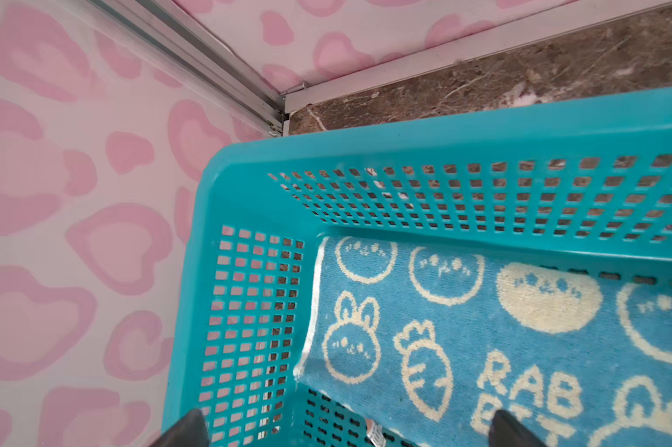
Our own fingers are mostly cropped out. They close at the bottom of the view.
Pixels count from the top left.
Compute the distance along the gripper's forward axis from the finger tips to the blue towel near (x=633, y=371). 5.0 cm from the fingertips.
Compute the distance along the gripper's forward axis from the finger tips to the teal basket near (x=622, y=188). 6.1 cm from the fingertips.
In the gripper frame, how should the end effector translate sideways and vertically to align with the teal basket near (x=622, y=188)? The alignment correction needed for the teal basket near (x=622, y=188) in the gripper frame is 11.9 cm right and 5.7 cm up.
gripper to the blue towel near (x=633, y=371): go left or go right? Pretty sure it's right.
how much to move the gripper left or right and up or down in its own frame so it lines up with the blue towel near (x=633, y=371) The in-plane displacement from the gripper axis to the blue towel near (x=633, y=371) amounts to 15.3 cm right and 3.0 cm down.
